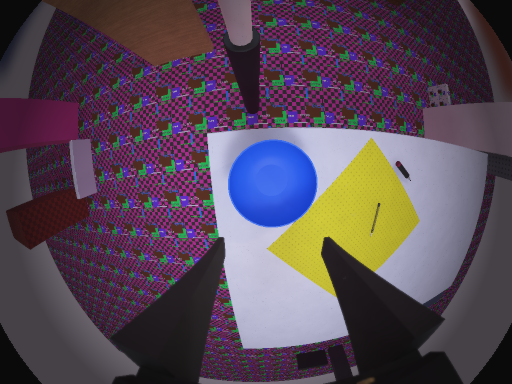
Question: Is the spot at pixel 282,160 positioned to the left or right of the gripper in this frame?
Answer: Right

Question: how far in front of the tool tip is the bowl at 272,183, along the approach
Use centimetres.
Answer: Approximately 30.5 centimetres

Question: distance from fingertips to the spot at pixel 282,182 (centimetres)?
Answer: Approximately 30.9 centimetres

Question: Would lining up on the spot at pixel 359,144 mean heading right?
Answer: Yes

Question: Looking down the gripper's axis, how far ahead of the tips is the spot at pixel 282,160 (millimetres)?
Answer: Approximately 302 millimetres

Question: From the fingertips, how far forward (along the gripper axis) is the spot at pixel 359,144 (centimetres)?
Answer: Approximately 31.2 centimetres

